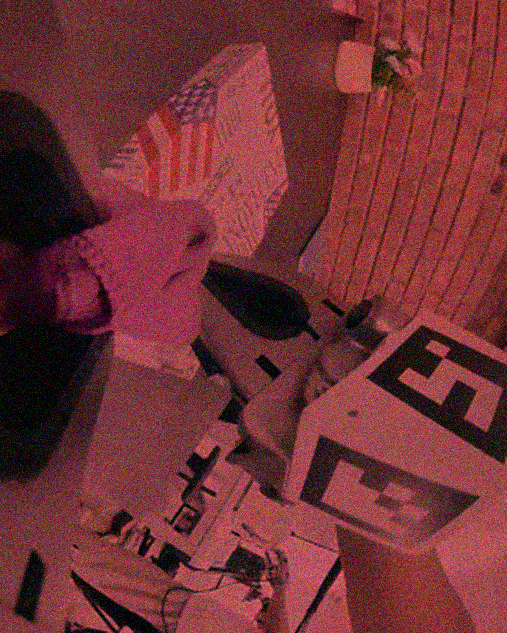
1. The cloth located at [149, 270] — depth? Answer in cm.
8.2 centimeters or so.
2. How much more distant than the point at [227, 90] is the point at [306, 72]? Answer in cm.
Roughly 17.2 centimeters.
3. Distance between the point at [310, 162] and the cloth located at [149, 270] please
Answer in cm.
I'd say 51.3 centimeters.
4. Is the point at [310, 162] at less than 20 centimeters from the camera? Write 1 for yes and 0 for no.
0
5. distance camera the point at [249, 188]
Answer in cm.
It's roughly 23.3 centimeters from the lens.
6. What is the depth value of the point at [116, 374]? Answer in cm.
Approximately 21.3 centimeters.
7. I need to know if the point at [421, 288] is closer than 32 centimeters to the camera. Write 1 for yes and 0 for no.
0
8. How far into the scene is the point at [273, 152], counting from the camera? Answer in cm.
Around 24.9 centimeters.
